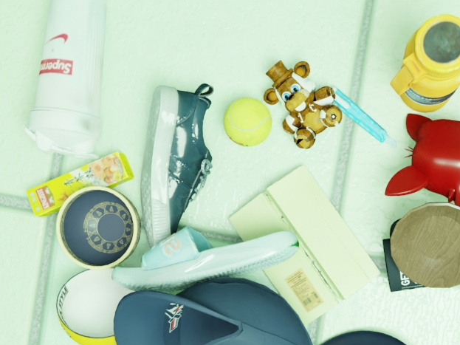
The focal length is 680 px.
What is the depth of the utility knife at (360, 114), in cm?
92.3
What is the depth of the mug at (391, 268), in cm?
88.5
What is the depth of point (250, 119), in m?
0.879
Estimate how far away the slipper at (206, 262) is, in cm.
88.9
